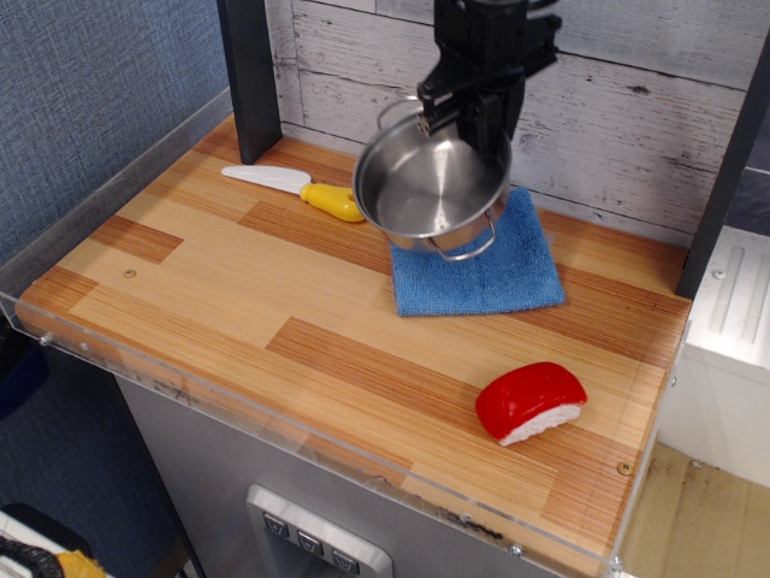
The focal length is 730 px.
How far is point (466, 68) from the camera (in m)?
0.407
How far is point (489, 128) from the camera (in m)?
0.432
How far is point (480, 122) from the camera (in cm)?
42.4
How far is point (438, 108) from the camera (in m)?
0.414
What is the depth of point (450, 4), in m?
0.396
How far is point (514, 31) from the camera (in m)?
0.394
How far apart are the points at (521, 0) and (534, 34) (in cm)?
5.7
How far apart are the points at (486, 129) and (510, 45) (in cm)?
5.1
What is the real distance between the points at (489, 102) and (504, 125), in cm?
3.7
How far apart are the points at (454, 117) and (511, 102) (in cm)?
3.9
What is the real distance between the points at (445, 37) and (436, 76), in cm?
2.9
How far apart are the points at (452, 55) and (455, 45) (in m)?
0.006
